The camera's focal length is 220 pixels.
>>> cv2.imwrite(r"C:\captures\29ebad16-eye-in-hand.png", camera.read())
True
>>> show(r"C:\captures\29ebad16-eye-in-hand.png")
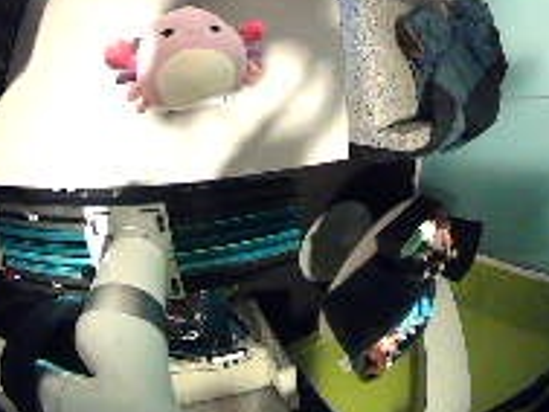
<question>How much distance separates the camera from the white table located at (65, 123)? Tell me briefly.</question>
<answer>The depth is 19.5 centimeters.</answer>
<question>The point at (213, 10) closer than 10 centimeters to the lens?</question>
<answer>no</answer>
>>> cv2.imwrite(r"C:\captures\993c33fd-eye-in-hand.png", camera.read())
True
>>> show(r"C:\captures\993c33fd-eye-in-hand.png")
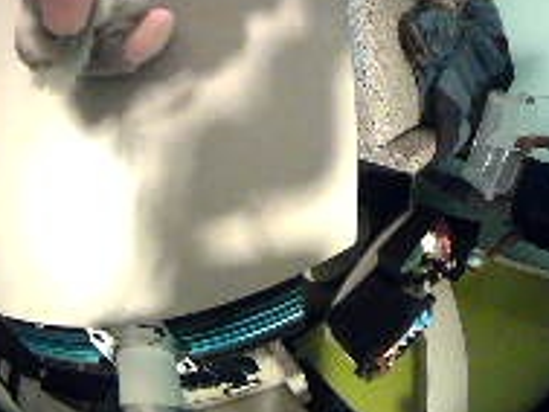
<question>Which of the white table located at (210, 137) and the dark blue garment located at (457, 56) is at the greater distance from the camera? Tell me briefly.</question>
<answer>The dark blue garment is deeper.</answer>
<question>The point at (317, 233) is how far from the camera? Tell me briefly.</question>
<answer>Looks like 31.6 centimeters.</answer>
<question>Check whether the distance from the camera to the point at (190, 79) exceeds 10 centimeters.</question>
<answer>yes</answer>
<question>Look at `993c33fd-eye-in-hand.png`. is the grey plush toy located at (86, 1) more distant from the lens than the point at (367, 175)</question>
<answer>no</answer>
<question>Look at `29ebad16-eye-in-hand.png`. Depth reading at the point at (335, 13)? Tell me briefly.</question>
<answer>The camera is 27.5 centimeters from the point at (335, 13).</answer>
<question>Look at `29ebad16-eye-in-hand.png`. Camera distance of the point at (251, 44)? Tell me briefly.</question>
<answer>The camera is 20.8 centimeters from the point at (251, 44).</answer>
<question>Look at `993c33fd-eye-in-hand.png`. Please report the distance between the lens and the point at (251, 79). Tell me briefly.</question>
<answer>I'd estimate 18.5 centimeters.</answer>
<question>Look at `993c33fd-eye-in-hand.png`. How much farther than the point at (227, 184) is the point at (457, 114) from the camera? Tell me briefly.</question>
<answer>It's 49.6 centimeters deeper.</answer>
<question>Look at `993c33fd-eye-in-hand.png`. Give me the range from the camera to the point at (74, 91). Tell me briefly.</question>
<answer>Looks like 12.3 centimeters.</answer>
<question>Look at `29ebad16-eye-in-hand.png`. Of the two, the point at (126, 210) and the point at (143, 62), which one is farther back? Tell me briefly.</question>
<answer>Looks like the point at (126, 210).</answer>
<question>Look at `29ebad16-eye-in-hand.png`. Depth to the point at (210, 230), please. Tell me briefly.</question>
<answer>Its depth is about 37.9 centimeters.</answer>
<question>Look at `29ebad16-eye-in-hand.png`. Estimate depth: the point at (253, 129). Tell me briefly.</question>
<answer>Roughly 29.9 centimeters.</answer>
